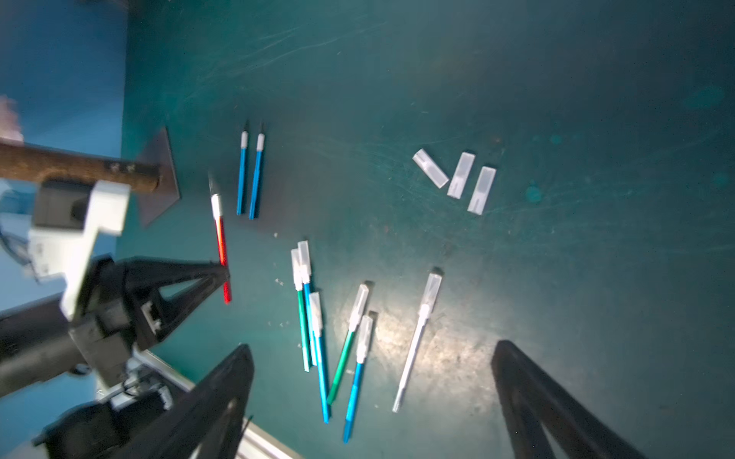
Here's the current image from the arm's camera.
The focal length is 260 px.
The translucent protective cap at (361, 298) has a depth from the camera of 29.1 centimetres.
Measured left/right from the fingertips, the translucent protective cap at (361, 298) sits 0.9 centimetres to the left.
